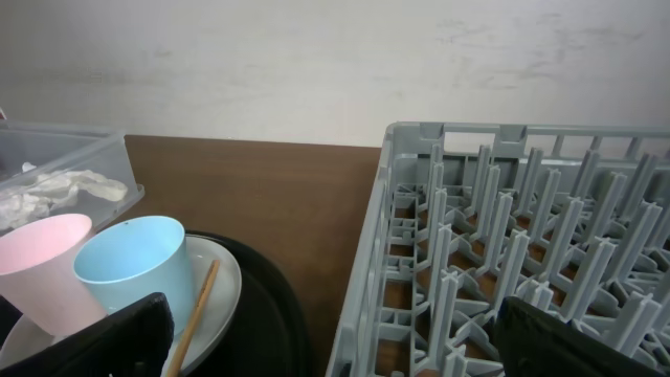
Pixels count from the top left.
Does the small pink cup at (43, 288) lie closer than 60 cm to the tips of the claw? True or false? True.
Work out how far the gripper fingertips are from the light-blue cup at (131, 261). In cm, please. About 25.0 cm.
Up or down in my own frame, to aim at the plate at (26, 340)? Down, as the camera sees it.
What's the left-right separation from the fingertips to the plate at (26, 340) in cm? 24.6 cm left.
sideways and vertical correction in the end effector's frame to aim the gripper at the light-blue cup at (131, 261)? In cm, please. Move 16.7 cm left and 10.0 cm down.
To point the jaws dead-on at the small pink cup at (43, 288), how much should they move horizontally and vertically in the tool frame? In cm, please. Shift 21.4 cm left and 10.0 cm down.
